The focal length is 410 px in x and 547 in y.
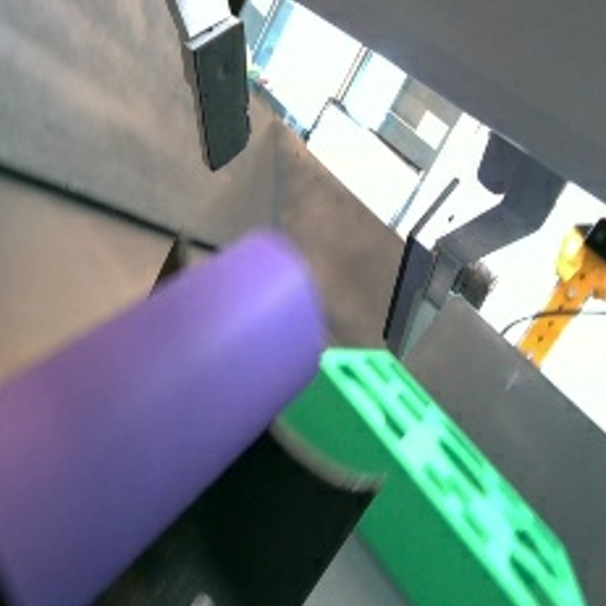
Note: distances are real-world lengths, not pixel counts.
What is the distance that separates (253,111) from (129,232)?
31.5cm

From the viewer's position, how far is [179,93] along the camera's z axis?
0.46 metres

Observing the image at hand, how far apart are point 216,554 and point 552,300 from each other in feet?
1.80

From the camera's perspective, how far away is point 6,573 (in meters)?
0.08

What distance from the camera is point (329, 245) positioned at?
2.047 feet

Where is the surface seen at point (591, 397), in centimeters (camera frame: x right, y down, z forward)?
(152.8, 37.6, 221.1)

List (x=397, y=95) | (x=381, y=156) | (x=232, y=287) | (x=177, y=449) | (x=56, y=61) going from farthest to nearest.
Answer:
(x=397, y=95), (x=381, y=156), (x=56, y=61), (x=232, y=287), (x=177, y=449)

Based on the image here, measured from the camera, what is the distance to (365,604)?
230 millimetres

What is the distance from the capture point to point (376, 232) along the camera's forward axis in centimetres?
60.6

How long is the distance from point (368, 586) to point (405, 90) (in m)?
3.50

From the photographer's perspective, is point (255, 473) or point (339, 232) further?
point (339, 232)

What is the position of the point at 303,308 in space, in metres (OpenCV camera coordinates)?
(0.000, 0.001, 0.136)

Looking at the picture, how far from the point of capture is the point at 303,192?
651mm

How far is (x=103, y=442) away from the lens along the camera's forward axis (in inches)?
3.67

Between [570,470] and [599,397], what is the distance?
2137mm

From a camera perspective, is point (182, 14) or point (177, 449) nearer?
point (177, 449)

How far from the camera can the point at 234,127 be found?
158 millimetres

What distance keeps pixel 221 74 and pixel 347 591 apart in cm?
20.6

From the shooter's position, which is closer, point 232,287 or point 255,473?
point 232,287

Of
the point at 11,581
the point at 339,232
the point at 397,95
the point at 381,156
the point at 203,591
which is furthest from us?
the point at 397,95

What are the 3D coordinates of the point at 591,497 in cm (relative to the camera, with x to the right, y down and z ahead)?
(32.7, 16.6, 47.3)

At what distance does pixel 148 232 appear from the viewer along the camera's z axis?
15.25 inches

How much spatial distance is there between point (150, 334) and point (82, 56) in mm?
319
